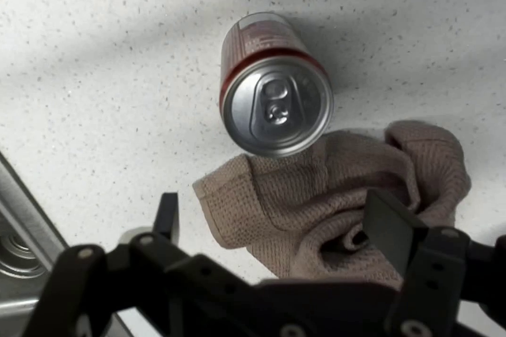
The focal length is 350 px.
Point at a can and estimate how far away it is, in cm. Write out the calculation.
Pixel: (276, 101)
Endpoints: (223, 121), (310, 55)
Size in pixels = sqrt((310 - 223)**2 + (121 - 55)**2) = 109 px
True size ~ 4.9 cm
Distance = focal length * true size / size in pixels = 350 * 4.9 / 109 = 15.7 cm
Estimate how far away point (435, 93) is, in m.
0.267
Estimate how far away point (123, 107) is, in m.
0.287
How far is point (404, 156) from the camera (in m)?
0.255
